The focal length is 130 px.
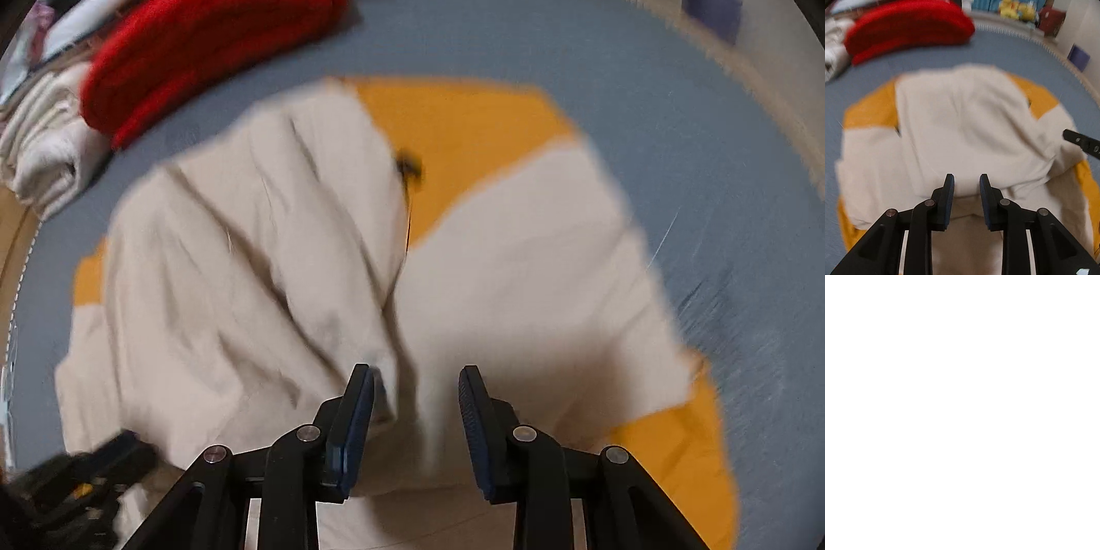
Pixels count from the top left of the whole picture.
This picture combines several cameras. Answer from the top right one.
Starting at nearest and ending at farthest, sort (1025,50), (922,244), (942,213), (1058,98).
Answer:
(922,244), (942,213), (1058,98), (1025,50)

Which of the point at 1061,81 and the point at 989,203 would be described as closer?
the point at 989,203

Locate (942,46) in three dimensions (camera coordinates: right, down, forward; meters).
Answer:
(-0.095, -0.415, 0.485)

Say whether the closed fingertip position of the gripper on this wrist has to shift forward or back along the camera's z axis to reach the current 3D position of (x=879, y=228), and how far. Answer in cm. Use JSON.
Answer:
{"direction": "back", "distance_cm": 7.9}

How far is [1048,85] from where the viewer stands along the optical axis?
1.396 feet

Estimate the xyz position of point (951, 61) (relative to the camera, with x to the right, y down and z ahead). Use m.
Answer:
(-0.039, -0.275, 0.414)

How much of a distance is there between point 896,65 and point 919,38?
0.140 metres

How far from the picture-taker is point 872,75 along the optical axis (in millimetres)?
373

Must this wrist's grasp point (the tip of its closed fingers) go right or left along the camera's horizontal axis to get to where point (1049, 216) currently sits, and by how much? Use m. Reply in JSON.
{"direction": "right", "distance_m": 0.049}

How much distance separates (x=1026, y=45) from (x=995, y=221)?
1.035 metres

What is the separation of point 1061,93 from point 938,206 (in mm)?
601

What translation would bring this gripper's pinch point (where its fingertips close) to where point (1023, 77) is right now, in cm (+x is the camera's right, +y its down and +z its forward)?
(22.7, -27.0, 29.0)

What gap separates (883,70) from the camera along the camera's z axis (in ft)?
1.269

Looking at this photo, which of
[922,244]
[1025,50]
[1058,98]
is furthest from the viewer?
[1025,50]

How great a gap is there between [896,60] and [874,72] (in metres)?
0.103

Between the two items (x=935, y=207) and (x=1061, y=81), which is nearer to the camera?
(x=935, y=207)

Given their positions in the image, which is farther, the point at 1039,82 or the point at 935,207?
the point at 1039,82

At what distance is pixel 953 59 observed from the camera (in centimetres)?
42.6

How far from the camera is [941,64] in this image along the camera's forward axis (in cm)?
39.9

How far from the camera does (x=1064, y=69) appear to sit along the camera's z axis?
1.973 feet

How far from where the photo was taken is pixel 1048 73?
1.605ft

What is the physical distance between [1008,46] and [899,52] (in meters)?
0.595

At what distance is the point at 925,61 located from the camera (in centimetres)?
41.0

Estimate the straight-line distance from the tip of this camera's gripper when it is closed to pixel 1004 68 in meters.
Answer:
0.457

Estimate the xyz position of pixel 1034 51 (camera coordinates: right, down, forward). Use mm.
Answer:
(490, -603, 651)

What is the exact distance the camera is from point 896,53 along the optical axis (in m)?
0.448

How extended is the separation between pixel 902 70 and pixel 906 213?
1.523ft
